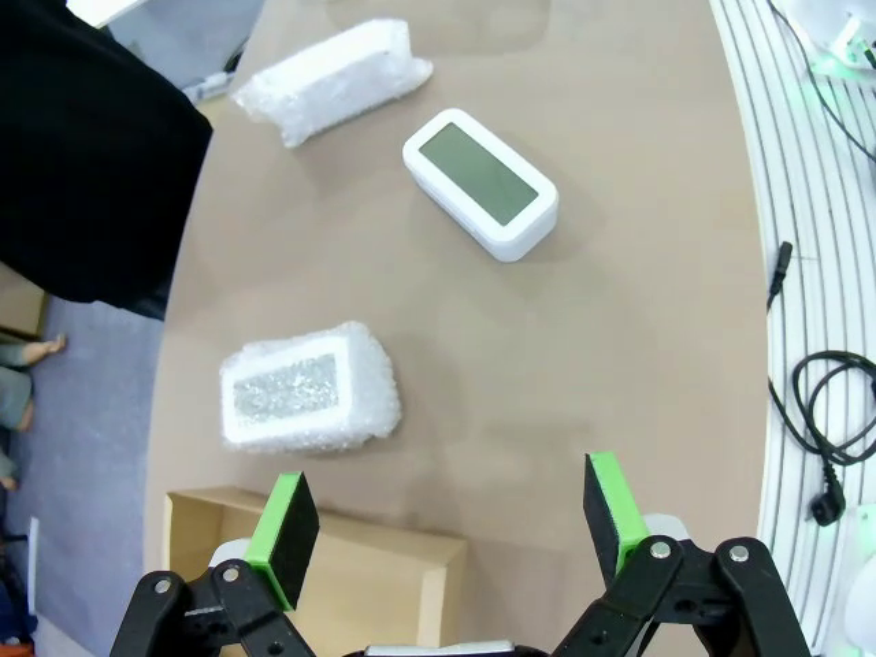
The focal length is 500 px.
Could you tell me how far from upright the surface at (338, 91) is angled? ~2 degrees
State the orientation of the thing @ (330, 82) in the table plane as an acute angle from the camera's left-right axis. ~19 degrees
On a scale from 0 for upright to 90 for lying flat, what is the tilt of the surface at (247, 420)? ~82 degrees
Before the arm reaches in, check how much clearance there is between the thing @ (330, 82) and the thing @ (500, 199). ~7 cm
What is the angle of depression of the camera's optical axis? ~71 degrees
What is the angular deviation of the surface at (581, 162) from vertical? ~90 degrees
